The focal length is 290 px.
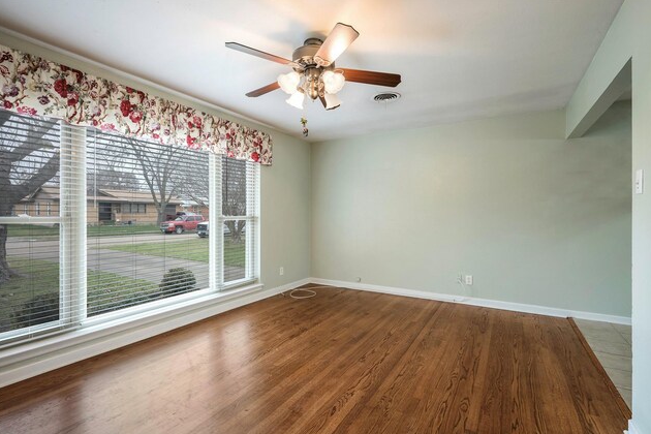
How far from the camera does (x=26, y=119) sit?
6.88 feet

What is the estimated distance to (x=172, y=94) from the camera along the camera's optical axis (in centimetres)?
292

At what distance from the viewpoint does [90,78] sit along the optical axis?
2309 millimetres

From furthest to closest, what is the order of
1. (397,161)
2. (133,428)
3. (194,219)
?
(397,161) > (194,219) > (133,428)

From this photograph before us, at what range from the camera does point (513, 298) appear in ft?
11.8

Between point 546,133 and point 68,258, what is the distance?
16.1 feet

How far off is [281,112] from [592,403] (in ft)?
12.1

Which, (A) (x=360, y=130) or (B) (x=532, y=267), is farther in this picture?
(A) (x=360, y=130)

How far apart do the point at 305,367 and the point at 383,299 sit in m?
2.05

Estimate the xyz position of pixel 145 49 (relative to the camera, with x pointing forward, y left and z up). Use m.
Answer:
(2.16, 1.34, 1.25)

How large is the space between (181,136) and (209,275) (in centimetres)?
159

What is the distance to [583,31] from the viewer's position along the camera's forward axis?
1942 millimetres

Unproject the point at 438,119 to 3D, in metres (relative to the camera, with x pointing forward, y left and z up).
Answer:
(3.77, -1.46, 1.26)

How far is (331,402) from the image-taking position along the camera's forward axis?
188 cm

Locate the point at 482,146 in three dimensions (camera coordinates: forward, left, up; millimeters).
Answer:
(3752, -2010, 909)

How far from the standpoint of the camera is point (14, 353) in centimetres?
200

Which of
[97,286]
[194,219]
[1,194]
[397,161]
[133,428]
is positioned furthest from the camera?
[397,161]

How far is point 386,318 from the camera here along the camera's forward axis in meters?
3.34

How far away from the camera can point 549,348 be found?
2.62 m

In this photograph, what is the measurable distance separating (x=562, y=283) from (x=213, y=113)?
4.47 meters

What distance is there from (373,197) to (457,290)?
1.75 meters

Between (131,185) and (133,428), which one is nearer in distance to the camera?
(133,428)

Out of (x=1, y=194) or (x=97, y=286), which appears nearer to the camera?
(x=1, y=194)
